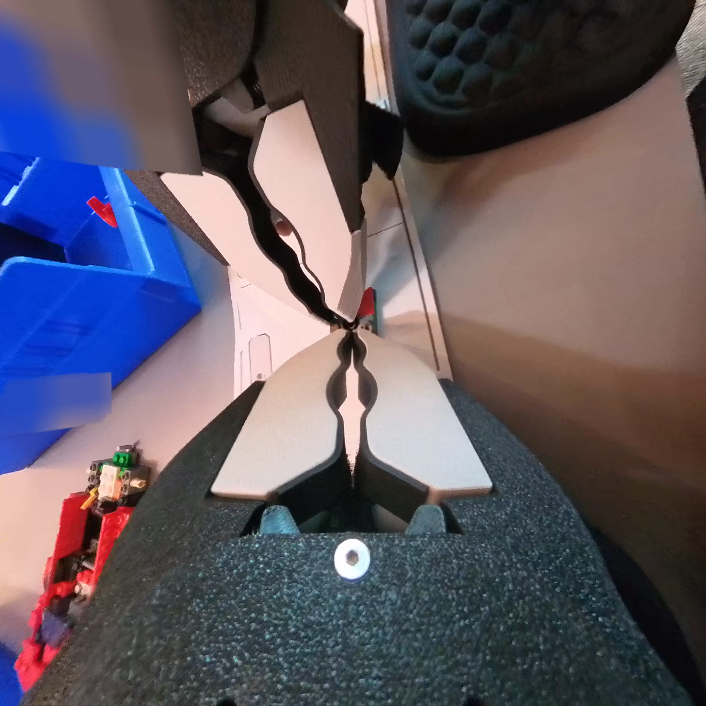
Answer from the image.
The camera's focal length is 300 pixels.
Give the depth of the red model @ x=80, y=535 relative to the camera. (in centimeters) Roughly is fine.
Around 22 centimeters.
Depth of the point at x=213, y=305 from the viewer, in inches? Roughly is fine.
It's 9 inches away.
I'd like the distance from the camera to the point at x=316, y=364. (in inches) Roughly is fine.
That's 4 inches.
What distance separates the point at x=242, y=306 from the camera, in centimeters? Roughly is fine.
The depth is 20 centimeters.
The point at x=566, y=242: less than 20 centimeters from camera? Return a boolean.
True
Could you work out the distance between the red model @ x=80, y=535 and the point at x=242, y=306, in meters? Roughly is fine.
0.21 meters
